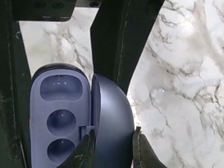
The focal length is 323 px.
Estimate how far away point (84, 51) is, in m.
0.449
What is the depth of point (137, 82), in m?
0.441
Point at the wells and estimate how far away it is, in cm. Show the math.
Location: (57, 121)
Opposite edges: (47, 122), (76, 122)
Apparent size = 76 - 47 = 29 px
True size ≈ 1.3 cm
Distance = focal length · true size / apparent size = 323 · 1.3 / 29 = 14.5 cm
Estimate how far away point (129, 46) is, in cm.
15.2
